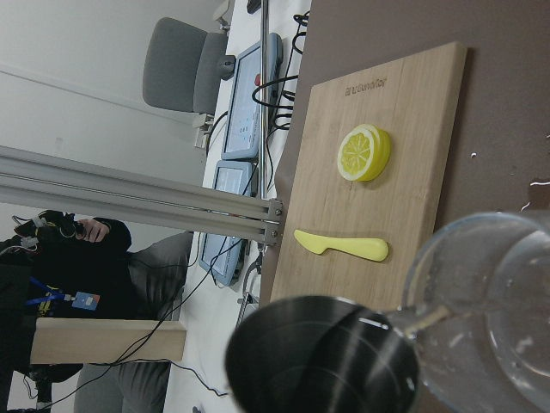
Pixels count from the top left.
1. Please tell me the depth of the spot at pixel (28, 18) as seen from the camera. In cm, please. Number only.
207.1
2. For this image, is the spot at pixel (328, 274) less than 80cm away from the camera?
Yes.
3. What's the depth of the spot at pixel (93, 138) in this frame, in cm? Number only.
225.9
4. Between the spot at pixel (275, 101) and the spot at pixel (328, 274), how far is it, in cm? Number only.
49.8
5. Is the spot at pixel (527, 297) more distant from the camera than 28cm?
No.
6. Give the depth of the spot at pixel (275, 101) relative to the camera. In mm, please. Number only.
860
